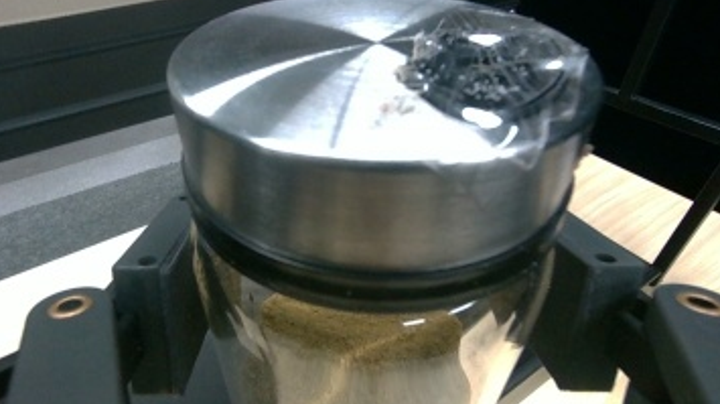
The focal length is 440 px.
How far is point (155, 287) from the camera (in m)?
0.071
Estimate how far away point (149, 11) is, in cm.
23.1
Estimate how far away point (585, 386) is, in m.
0.079
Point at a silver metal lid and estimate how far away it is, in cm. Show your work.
Pixel: (384, 112)
Edge pixels: (179, 131), (583, 131)
Span in pixels = 583 − 179 = 404 px
Real span ≈ 5.2 cm
Distance = focal length × real span ÷ span in pixels = 440 × 5.2 ÷ 404 = 5.7 cm
